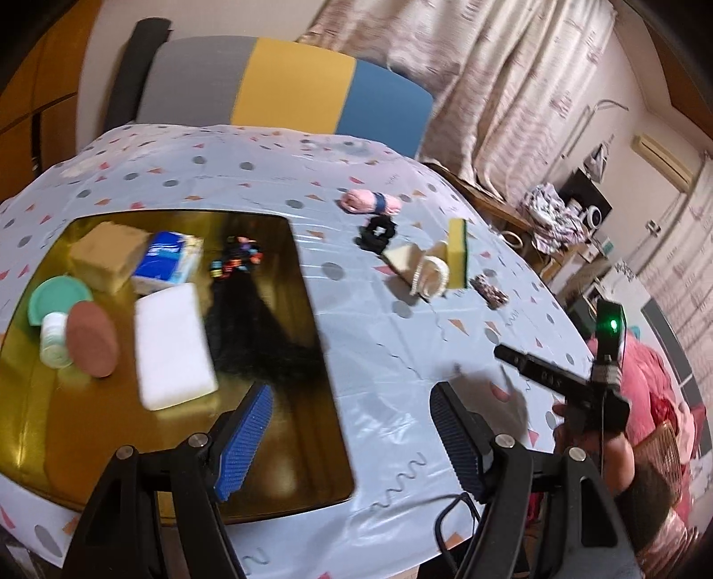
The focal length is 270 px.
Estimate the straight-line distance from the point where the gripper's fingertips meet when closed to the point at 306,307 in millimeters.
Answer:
96

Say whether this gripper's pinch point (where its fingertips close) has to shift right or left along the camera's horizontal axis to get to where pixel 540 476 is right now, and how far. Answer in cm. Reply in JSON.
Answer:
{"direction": "right", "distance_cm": 5.8}

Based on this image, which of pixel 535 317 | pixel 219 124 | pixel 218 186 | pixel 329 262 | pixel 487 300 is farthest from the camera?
pixel 219 124

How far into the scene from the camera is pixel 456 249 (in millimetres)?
345

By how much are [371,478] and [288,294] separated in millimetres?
179

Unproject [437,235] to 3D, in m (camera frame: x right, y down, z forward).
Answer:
(0.183, -0.159, 0.538)

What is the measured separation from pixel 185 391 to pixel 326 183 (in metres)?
0.514

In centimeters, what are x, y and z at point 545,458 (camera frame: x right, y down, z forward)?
(6.3, 4.8, 6.2)

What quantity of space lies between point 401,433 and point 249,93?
101.8 centimetres

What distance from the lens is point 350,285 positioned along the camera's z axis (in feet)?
1.083

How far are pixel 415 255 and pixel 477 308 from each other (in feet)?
0.450

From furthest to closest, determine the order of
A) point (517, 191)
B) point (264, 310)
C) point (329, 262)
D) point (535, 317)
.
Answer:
point (517, 191), point (535, 317), point (329, 262), point (264, 310)

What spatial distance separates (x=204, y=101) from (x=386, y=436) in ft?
3.432

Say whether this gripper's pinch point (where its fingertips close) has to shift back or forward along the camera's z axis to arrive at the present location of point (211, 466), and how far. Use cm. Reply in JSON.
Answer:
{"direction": "back", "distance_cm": 6.8}

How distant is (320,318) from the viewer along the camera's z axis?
276mm

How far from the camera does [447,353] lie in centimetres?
31.6

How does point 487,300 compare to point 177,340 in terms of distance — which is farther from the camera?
point 487,300

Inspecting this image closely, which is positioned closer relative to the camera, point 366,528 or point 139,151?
point 366,528

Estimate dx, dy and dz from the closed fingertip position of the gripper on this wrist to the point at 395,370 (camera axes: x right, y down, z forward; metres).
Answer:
(0.046, 0.025, 0.136)

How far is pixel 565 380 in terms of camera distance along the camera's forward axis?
6.97 inches

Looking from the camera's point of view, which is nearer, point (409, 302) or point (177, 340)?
point (177, 340)

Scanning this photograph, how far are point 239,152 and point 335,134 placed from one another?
0.500m

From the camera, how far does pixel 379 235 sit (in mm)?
412

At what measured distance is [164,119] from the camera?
23.66 inches

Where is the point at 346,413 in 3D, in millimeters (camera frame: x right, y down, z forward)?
(-3, 84, 216)

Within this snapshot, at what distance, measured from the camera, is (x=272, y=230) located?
28.6 centimetres

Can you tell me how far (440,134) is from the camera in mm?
1066
